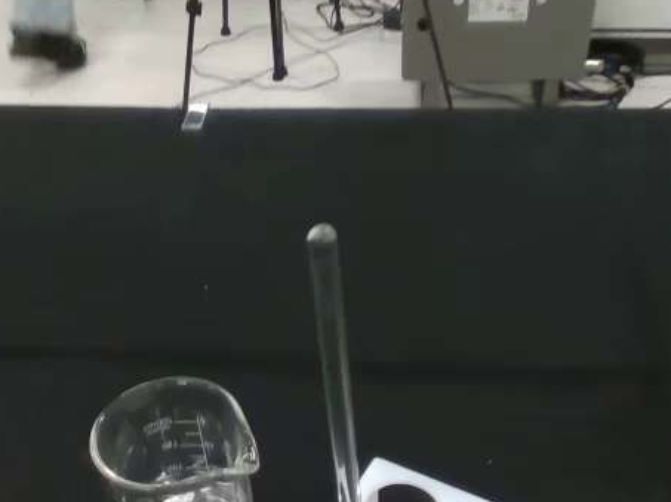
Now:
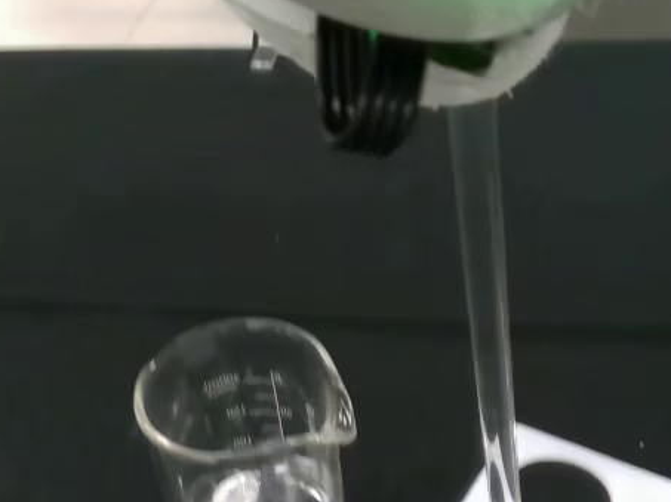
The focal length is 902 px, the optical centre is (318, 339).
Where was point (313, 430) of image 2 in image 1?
[229, 460]
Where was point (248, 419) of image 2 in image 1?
[178, 451]
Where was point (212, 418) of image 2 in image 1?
[149, 449]
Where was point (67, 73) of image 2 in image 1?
[16, 122]
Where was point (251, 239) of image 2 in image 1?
[183, 285]
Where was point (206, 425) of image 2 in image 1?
[144, 454]
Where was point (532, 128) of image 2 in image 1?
[424, 187]
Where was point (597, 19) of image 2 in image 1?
[512, 44]
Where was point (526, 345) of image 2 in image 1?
[407, 381]
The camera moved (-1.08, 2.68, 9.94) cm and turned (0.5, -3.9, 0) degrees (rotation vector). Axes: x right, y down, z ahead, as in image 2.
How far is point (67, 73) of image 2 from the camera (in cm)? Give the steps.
Same point in image 1: (16, 122)
Lens distortion: small
Corrected for the turn = (16, 122) rotated by (-0.5, 3.9, 0) degrees = (83, 135)
Disparity in y = 135 - 73 = 62 px
Pixels from centre = 135 - 339 = -204 px
Depth = (focal length × move down - pixels from centre × move ahead) / disparity = (902 × 2.68 - (-204) × 9.94) / 62 = (2417.36 - (-2027.76)) / 62 = 4445.12 / 62 = 71.7 cm
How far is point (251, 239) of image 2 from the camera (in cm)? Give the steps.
Same point in image 1: (183, 285)
Lens distortion: small
Corrected for the turn = (183, 285) rotated by (-0.5, 3.9, 0) degrees = (245, 293)
Disparity in y = 293 - 239 = 54 px
Pixels from centre = 293 - 339 = -46 px
Depth = (focal length × move down - pixels from centre × move ahead) / disparity = (902 × 2.68 - (-46) × 9.94) / 54 = (2417.36 - (-457.24)) / 54 = 2874.6 / 54 = 53.2 cm
